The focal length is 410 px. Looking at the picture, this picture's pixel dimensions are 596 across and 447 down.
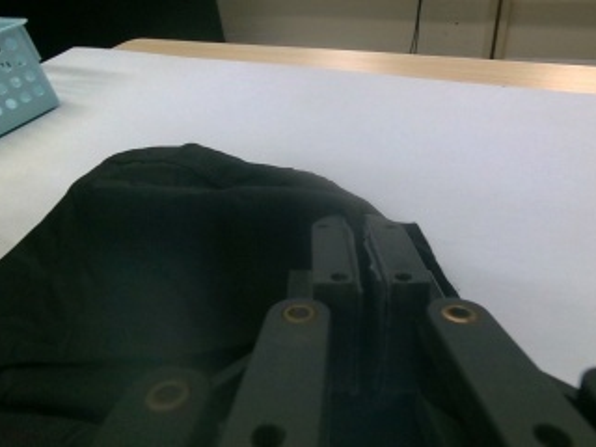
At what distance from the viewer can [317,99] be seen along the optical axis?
1.200 feet

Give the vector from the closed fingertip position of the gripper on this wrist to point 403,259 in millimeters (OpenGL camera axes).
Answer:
(8, -1, 26)

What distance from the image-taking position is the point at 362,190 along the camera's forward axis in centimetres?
26.2

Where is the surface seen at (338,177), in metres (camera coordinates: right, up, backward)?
(0.028, 0.031, -0.276)

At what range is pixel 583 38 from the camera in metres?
1.139

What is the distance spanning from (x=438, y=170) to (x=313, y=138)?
3.99 inches

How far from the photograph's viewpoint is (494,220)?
224 mm

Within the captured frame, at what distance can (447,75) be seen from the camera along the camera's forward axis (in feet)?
1.299

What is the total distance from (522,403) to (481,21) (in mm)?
1464

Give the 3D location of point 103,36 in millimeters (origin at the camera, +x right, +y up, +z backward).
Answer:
(-504, 487, -1071)

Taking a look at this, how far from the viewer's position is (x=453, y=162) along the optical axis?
26.8cm

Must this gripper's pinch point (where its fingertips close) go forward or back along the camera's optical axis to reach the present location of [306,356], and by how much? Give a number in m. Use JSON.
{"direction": "back", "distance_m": 0.053}

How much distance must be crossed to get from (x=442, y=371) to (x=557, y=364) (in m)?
0.136

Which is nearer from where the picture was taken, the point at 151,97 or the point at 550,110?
the point at 550,110

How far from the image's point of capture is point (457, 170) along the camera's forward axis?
0.860 ft

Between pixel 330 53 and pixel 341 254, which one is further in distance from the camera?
pixel 330 53

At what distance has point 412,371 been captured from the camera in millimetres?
78

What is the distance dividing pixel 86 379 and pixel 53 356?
0.066ft

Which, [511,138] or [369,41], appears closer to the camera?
[511,138]

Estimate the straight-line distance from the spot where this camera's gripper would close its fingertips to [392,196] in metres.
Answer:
0.151

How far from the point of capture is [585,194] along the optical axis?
22.7 centimetres

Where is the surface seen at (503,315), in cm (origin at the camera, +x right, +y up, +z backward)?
(9.5, -4.2, -18.1)

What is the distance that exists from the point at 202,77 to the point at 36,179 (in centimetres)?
19.7

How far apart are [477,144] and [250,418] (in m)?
0.277

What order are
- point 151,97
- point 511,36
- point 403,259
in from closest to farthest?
1. point 403,259
2. point 151,97
3. point 511,36

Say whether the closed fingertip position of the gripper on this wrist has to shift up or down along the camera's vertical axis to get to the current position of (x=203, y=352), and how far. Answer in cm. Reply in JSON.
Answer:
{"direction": "down", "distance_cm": 5.1}

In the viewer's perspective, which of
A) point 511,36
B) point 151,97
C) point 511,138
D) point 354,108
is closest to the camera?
point 511,138
